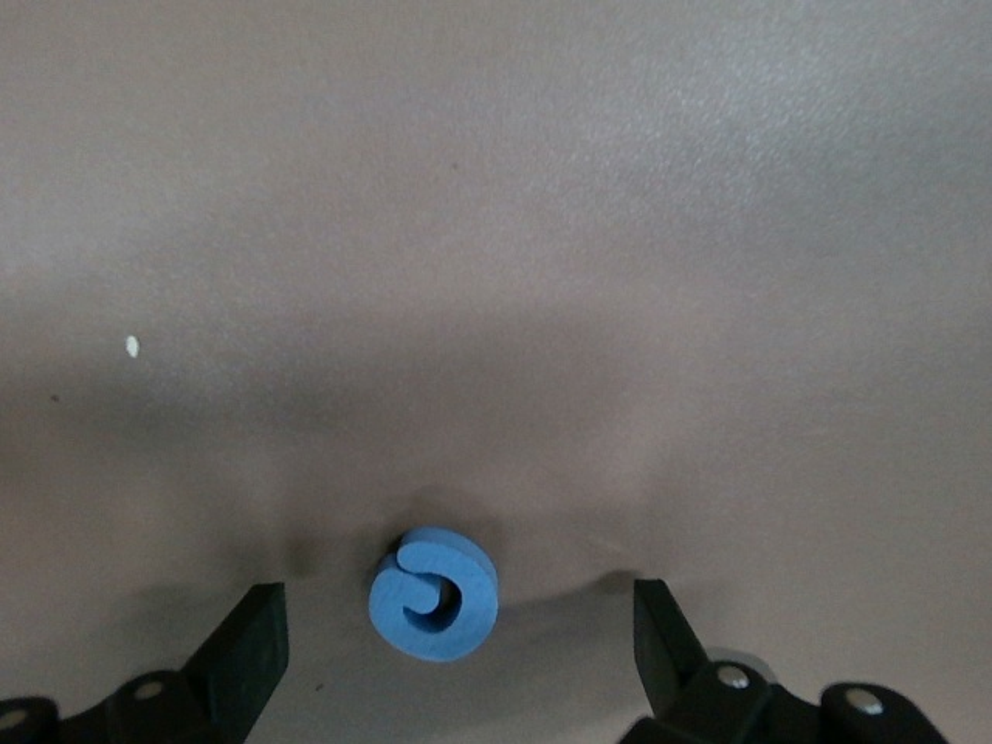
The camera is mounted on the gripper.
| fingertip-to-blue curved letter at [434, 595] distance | 1.9 centimetres |
